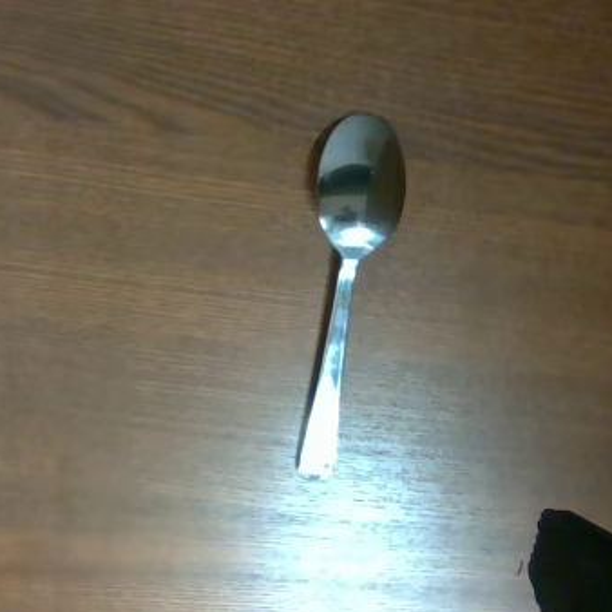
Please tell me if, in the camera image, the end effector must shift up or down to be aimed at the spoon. In the picture, up.
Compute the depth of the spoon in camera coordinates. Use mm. Close to 271 mm.
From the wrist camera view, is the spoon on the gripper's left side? Nope.
